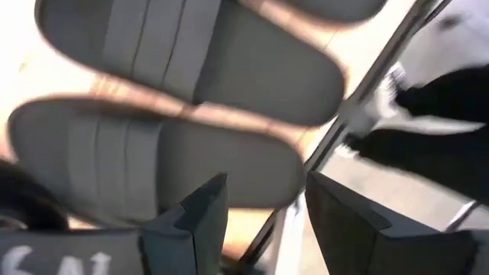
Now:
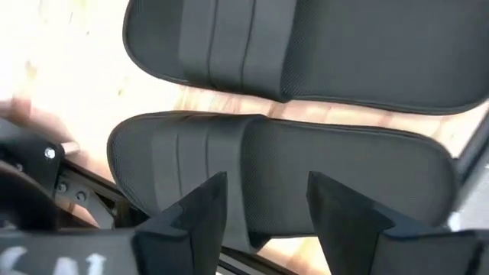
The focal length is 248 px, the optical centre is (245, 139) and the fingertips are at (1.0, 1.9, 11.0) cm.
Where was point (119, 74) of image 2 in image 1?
[22, 48]
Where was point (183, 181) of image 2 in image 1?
[101, 172]
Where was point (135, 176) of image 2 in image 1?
[44, 161]
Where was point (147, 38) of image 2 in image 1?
[63, 25]
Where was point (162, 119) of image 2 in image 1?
[77, 108]
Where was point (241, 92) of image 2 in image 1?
[159, 89]
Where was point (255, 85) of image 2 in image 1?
[172, 92]
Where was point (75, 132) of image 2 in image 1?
out of view
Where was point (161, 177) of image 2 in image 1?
[78, 168]
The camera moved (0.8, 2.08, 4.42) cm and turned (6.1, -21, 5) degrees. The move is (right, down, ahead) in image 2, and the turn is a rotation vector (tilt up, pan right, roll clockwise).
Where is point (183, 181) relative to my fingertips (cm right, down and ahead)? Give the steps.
In image 1: (101, 172)
Lens distortion: small, but the point shifts too little to triangulate reliably
Estimated depth ≈ 16.6 cm
Right of the camera = (x − centre x) × depth ÷ focal length = (183 − 245) × 16.6 ÷ 248 = -4.2 cm
Down from the camera = (y − centre y) × depth ÷ focal length = (181 − 139) × 16.6 ÷ 248 = 2.8 cm
From the fingertips = (right, down, depth) − fingertips = (-4.2, 2.8, 16.6) − (1.0, 1.9, 11.0) = (-5.2, 0.9, 5.6) cm
Between the fingers? no
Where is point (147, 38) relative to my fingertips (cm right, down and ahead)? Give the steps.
In image 1: (63, 25)
Lens distortion: small
With the camera's turn undone = (63, 25) rotated by (-6.1, 21, -5) degrees = (175, 81)
Parallax in y = 81 − 38 = 43 px
Pixels from centre = 81 − 139 = -58 px
Depth = (focal length × move down − pixels from centre × move ahead) ÷ parallax = (248 × 2.08 − (-58) × 4.42) ÷ 43 = (515.84 − (-256.36)) ÷ 43 = 772.2 ÷ 43 = 18.0 cm
Right of the camera = (x − centre x) × depth ÷ focal length = (147 − 245) × 18.0 ÷ 248 = -7.1 cm
Down from the camera = (y − centre y) × depth ÷ focal length = (38 − 139) × 18.0 ÷ 248 = -7.3 cm
From the fingertips = (right, down, depth) − fingertips = (-7.1, -7.3, 18.0) − (1.0, 1.9, 11.0) = (-8.1, -9.2, 7.0) cm
Between the fingers? no
